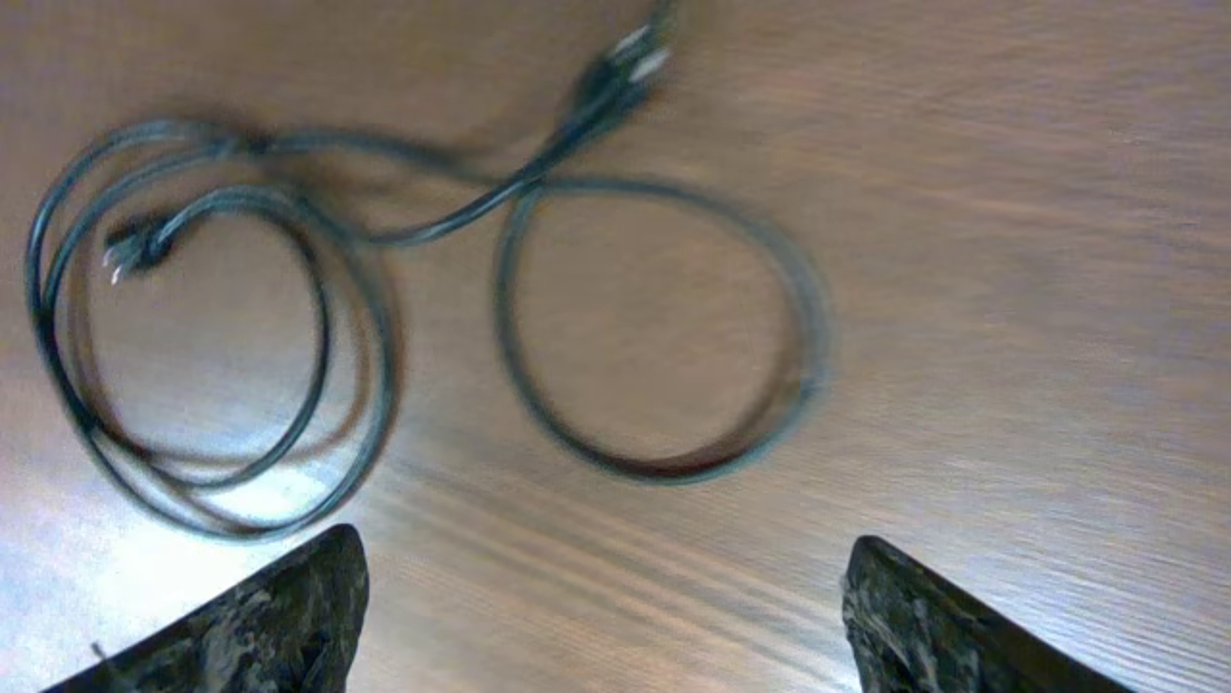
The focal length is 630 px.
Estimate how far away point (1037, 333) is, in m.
0.204
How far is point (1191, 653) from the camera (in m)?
0.197
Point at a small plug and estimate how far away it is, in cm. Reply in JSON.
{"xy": [135, 249], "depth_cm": 31.2}
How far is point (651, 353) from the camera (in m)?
0.241
